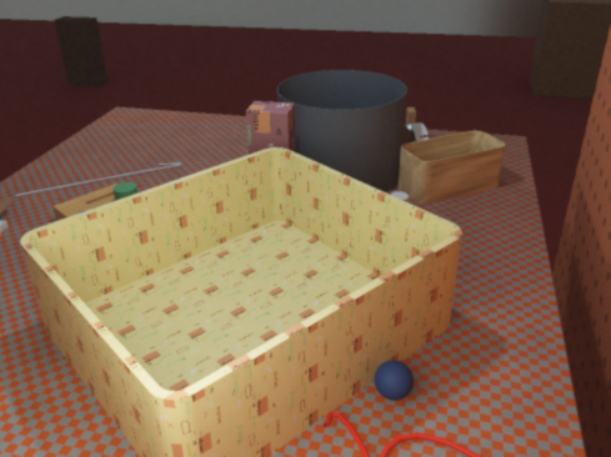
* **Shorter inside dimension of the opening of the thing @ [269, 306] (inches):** 13.5
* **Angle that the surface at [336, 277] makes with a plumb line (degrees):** 90
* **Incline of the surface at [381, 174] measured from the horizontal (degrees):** 89
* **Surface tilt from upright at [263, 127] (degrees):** 0
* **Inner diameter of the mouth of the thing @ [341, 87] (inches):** 9.1
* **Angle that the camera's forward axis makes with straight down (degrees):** 59
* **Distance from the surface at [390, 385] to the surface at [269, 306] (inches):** 8.5
